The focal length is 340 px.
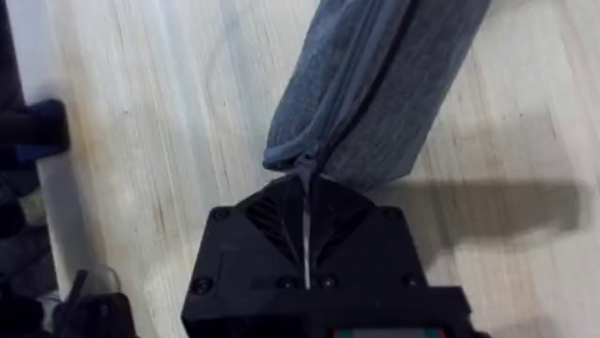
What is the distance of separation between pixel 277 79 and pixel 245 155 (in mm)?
58

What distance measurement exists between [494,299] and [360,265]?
0.139 meters

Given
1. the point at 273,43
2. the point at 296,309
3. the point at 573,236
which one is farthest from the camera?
the point at 273,43

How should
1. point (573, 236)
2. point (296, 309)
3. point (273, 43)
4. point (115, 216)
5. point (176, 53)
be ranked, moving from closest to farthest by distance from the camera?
point (296, 309), point (573, 236), point (273, 43), point (176, 53), point (115, 216)

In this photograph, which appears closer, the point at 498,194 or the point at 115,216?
the point at 498,194

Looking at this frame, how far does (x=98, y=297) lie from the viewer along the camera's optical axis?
0.906 feet

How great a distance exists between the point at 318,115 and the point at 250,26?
9.6cm

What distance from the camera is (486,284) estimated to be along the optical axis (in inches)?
8.14

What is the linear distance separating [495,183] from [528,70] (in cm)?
6.7

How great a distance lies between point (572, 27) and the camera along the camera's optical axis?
190 mm

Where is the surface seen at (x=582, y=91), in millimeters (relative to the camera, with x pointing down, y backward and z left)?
(-40, -189, -154)

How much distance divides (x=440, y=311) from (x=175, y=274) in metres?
0.222

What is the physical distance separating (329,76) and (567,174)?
14.5 cm

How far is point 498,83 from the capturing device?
201mm

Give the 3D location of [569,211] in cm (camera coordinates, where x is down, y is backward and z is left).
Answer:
(2.7, -19.4, -15.0)

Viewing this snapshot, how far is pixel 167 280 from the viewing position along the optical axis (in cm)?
26.8

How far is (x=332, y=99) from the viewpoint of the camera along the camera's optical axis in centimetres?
18.9

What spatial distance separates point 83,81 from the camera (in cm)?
28.3

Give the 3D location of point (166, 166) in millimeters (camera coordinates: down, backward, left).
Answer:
(2, -265, 106)

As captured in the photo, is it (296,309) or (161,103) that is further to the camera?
(161,103)

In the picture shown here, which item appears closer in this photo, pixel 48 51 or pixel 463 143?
pixel 463 143

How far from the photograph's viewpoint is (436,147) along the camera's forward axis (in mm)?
211

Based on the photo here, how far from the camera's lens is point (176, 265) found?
0.872ft
